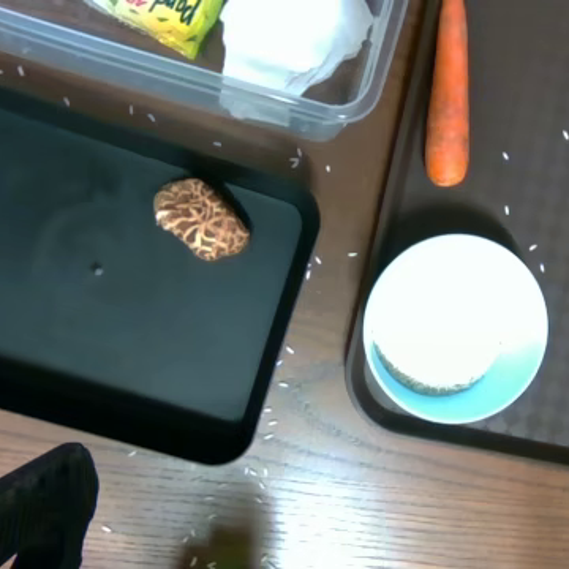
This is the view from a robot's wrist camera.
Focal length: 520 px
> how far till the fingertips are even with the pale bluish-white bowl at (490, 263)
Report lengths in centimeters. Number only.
23.7
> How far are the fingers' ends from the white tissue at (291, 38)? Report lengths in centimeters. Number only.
30.4
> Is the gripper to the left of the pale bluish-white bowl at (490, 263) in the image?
yes
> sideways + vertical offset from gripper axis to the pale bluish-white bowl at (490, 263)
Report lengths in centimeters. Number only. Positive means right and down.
(9.9, 6.2)
